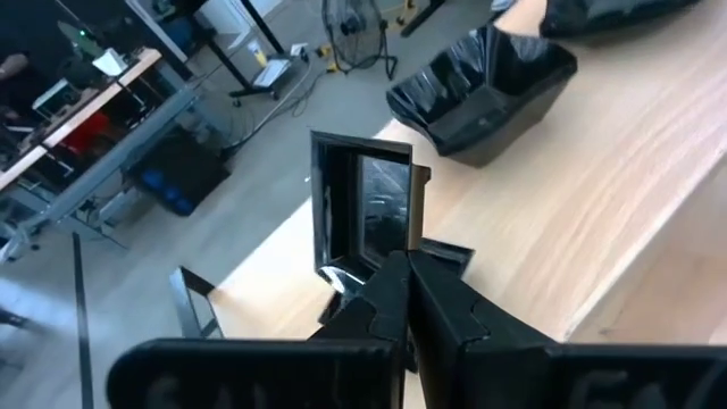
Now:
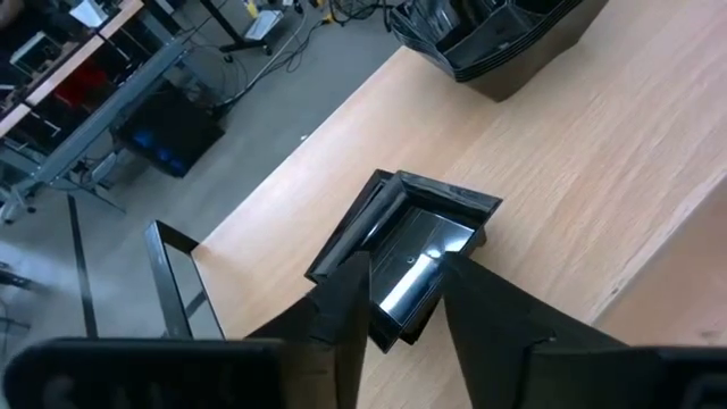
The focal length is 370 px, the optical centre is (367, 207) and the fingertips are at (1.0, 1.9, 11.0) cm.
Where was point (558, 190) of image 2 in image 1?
[524, 248]
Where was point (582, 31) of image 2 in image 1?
[546, 110]
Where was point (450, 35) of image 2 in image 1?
[436, 107]
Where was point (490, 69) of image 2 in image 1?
[469, 145]
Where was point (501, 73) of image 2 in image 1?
[478, 147]
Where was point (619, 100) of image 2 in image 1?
[574, 172]
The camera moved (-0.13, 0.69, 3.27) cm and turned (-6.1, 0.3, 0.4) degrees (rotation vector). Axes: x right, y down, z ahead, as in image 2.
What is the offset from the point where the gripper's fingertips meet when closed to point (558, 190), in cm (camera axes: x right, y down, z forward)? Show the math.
Same point in image 1: (524, 248)
Lens distortion: small
Without the rotation = (524, 248) rotated by (6.1, -0.3, -0.4) degrees = (521, 207)
Disparity in x = 521 - 558 = -37 px
Pixels from centre = 521 - 367 = 154 px
Depth = (focal length × move right - pixels from centre × move ahead) / disparity = (370 × (-0.13) - 154 × 3.27) / (-37) = (-48.1 - 503.58) / (-37) = -551.68 / (-37) = 14.9 cm
Right of the camera = (x - centre x) × depth / focal length = (558 - 367) × 14.9 / 370 = 7.7 cm
Down from the camera = (y - centre y) × depth / focal length = (190 - 207) × 14.9 / 370 = -0.7 cm
Offset = (right, down, depth) - fingertips = (7.7, -0.7, 14.9) - (1.0, 1.9, 11.0) = (6.7, -2.6, 3.9) cm
Would closing now pinch that exact spot? no
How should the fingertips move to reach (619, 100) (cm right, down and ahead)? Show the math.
Same point in image 1: (574, 172)
Lens distortion: small
Without the rotation = (574, 172) rotated by (6.1, -0.3, -0.4) degrees = (574, 130)
Disparity in x = 574 - 619 = -45 px
Pixels from centre = 574 - 367 = 207 px
Depth = (focal length × move right - pixels from centre × move ahead) / disparity = (370 × (-0.13) - 207 × 3.27) / (-45) = (-48.1 - 676.89) / (-45) = -724.99 / (-45) = 16.1 cm
Right of the camera = (x - centre x) × depth / focal length = (619 - 367) × 16.1 / 370 = 11.0 cm
Down from the camera = (y - centre y) × depth / focal length = (100 - 207) × 16.1 / 370 = -4.7 cm
Offset = (right, down, depth) - fingertips = (11.0, -4.7, 16.1) - (1.0, 1.9, 11.0) = (10.0, -6.6, 5.1) cm
Would closing now pinch that exact spot? no
